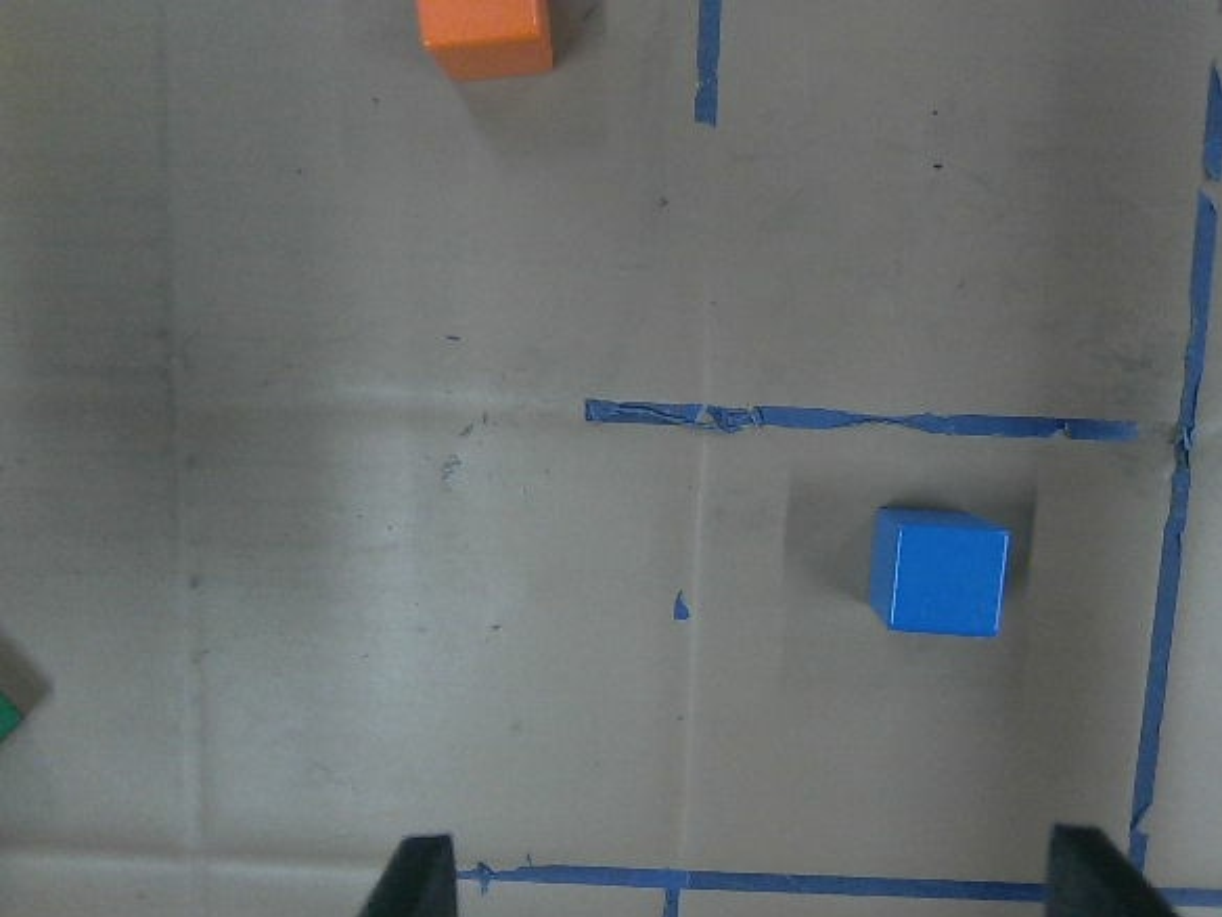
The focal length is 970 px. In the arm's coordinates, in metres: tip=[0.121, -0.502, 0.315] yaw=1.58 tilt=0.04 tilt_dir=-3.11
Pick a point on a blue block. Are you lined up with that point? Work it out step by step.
Blue block: pixel (936, 570)
Spot straight below the gripper: (701, 572)
Gap right in the image ≈ 0.102 m
Gap up in the image ≈ 0.006 m
Image right, in the arm's axes = (cos(yaw), sin(yaw)) = (cos(1.58), sin(1.58)) = (-0.009, 1.000)
Image up, in the arm's axes = (-sin(yaw), cos(yaw)) = (-1.000, -0.009)
Move = gap right × image right + gap up × image up = 0.102 × (-0.009, 1.000) + 0.006 × (-1.000, -0.009) = (-0.007, 0.102) m
New position = tip + move = (0.121, -0.502) + (-0.007, 0.102) = (0.114, -0.400) m
Distance to move = √((-0.007)² + 0.102²) = 0.102 m
Lined up (within 0.02 m)? 0.102 ≥ 0.02, so no
